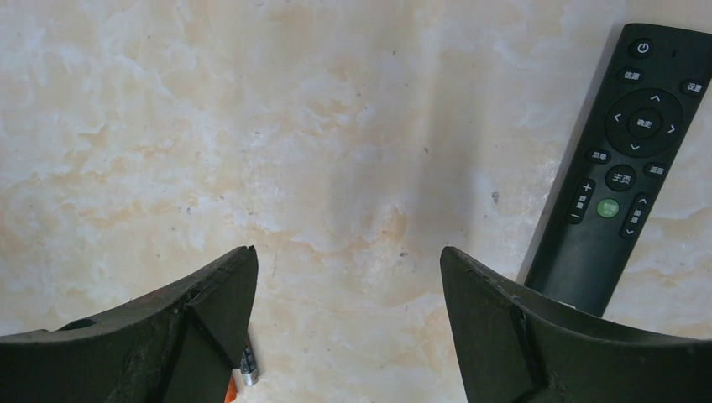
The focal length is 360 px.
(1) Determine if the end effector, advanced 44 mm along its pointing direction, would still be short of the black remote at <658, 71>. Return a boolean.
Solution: true
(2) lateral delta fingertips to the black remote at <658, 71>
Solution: 134 mm to the right
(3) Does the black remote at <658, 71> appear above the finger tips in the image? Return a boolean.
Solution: true
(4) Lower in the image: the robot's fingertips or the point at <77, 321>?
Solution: the point at <77, 321>
